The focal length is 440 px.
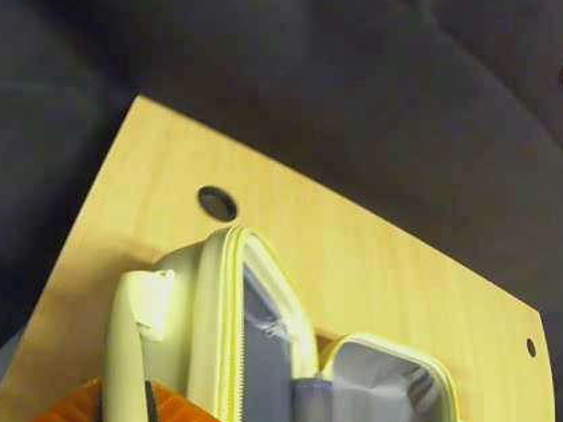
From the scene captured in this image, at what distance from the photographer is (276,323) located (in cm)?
32.3

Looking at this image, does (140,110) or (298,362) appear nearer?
(298,362)

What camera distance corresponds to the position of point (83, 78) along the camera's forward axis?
19.04 inches

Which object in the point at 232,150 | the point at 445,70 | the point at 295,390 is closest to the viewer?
the point at 295,390

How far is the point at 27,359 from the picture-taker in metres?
0.26

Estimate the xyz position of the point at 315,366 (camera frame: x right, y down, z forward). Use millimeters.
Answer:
(37, 147, 346)

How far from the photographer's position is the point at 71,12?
398mm

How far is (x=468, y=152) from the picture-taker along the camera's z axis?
0.55 metres

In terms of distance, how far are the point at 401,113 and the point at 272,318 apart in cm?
32.3

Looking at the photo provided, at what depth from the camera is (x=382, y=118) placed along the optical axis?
20.10 inches

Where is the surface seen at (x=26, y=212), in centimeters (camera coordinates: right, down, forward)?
(-40.2, 0.4, 59.3)

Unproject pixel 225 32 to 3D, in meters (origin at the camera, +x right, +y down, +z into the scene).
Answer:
(-0.048, -0.219, 0.429)

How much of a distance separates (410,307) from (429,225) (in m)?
0.16

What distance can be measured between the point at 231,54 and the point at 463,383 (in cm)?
63.0

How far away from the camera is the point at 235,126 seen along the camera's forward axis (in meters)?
0.57

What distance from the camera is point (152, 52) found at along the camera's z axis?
0.46 meters

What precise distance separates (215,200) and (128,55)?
227 mm

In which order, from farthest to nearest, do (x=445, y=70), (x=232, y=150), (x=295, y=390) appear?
(x=232, y=150) > (x=445, y=70) > (x=295, y=390)

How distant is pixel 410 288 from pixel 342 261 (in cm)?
15.0

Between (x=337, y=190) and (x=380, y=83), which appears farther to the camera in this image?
(x=337, y=190)

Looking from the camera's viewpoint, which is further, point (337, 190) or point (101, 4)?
point (337, 190)

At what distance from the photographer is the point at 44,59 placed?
438 mm

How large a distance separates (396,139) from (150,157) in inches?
12.31
